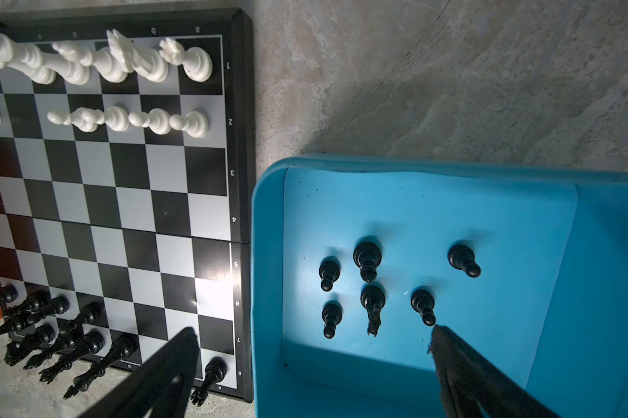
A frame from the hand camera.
To keep a tool well away from the black pawn at pixel <461, 254>, on which side of the white pawn at pixel <193, 122> should it wait, left or right in the image?

left

For a vector drawn from the black pawn at pixel <461, 254> to the white pawn at pixel <193, 122> in image coordinates, does its horizontal component point right or left?

left

Is the blue tray at pixel <546, 314> closer to the image's left edge than to its right edge?

no

